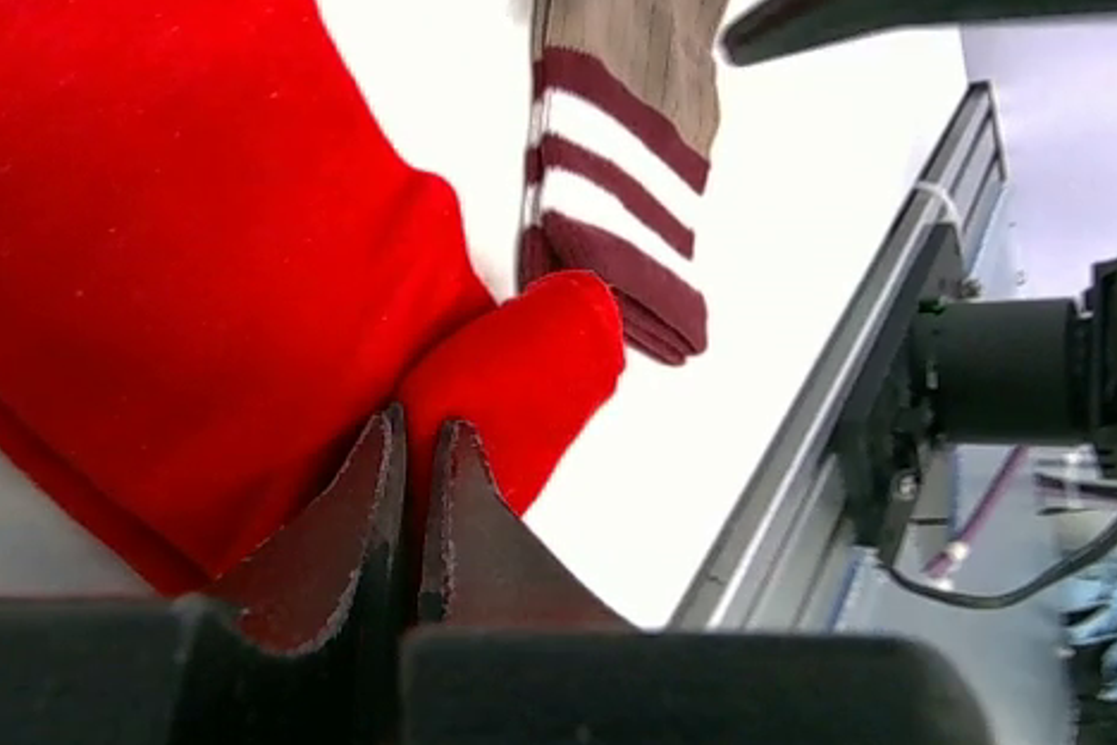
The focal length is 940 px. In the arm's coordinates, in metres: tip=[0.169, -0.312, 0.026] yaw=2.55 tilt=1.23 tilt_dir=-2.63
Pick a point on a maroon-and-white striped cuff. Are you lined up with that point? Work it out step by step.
Maroon-and-white striped cuff: pixel (616, 177)
Where the gripper would land if lowered vertically: (378, 436)
Gap right in the image ≈ 0.077 m
Gap up in the image ≈ 0.061 m
Image right, in the arm's axes = (cos(yaw), sin(yaw)) = (cos(2.55), sin(2.55)) = (-0.830, 0.558)
Image up, in the arm's axes = (-sin(yaw), cos(yaw)) = (-0.558, -0.830)
Move = gap right × image right + gap up × image up = 0.077 × (-0.830, 0.558) + 0.061 × (-0.558, -0.830) = (-0.098, -0.008) m
Target = tip + move = (0.169, -0.312) + (-0.098, -0.008) = (0.071, -0.320) m
Distance to move = √((-0.098)² + (-0.008)²) = 0.098 m
Lined up (within 0.02 m)? 0.098 ≥ 0.02, so no
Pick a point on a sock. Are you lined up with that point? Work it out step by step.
Sock: pixel (32, 91)
Where the gripper would land if lowered vertically: (378, 436)
Gap right in the image ≈ -0.060 m
Gap up in the image ≈ 0.041 m
Image right, in the arm's axes = (cos(yaw), sin(yaw)) = (cos(2.55), sin(2.55)) = (-0.830, 0.558)
Image up, in the arm's axes = (-sin(yaw), cos(yaw)) = (-0.558, -0.830)
Move = gap right × image right + gap up × image up = -0.060 × (-0.830, 0.558) + 0.041 × (-0.558, -0.830) = (0.027, -0.068) m
Target = tip + move = (0.169, -0.312) + (0.027, -0.068) = (0.196, -0.380) m
Distance to move = √(0.027² + (-0.068)²) = 0.073 m
Lined up (within 0.02 m)? 0.073 ≥ 0.02, so no
